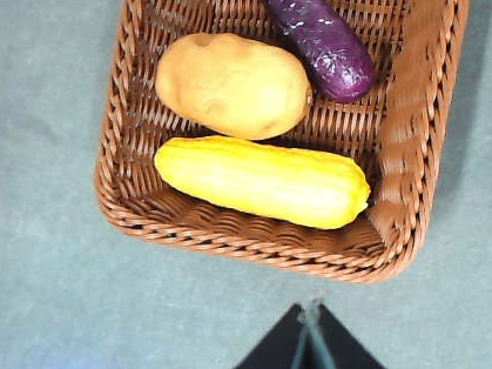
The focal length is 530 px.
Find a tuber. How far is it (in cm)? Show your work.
Position in the image: (233, 85)
Edge pixels: (157, 64), (307, 106)
Size in pixels = √((307 - 157)² + (106 - 64)²) = 156 px
True size ≈ 9.1 cm
Distance = focal length · true size / size in pixels = 530 · 9.1 / 156 = 30.9 cm
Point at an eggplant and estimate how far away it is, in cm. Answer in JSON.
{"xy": [304, 13], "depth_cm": 30.5}
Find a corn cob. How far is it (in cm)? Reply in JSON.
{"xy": [263, 181], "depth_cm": 30.6}
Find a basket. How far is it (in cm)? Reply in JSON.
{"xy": [413, 126], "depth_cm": 29.8}
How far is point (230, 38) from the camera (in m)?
0.296
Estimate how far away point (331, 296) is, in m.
0.358
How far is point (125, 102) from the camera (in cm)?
30.7
